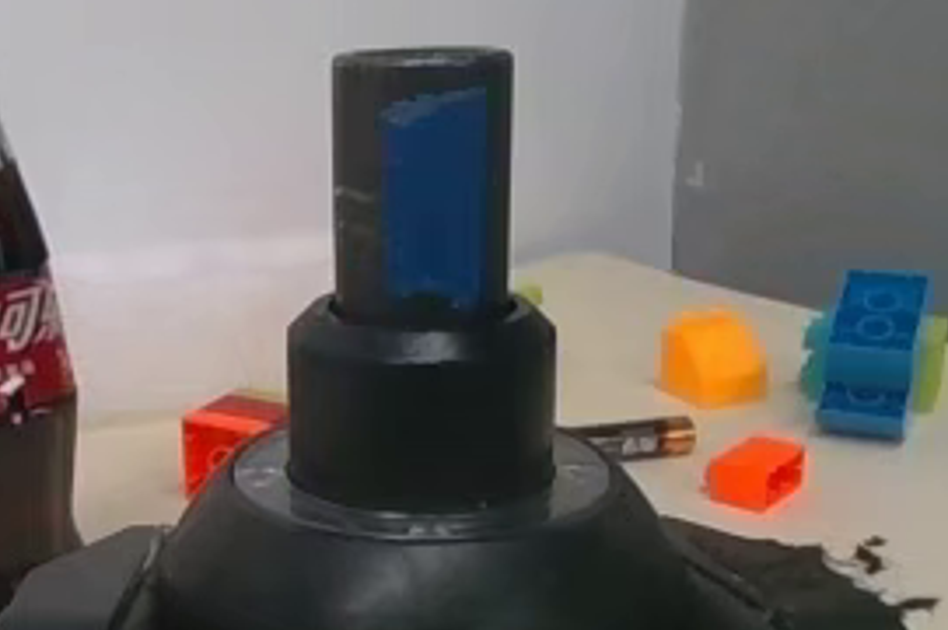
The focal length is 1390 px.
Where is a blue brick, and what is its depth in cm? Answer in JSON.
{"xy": [876, 316], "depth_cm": 51.8}
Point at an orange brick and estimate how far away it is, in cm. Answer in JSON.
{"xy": [760, 470], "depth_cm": 45.6}
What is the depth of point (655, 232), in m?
0.847
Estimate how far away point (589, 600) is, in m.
0.079
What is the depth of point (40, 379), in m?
0.362
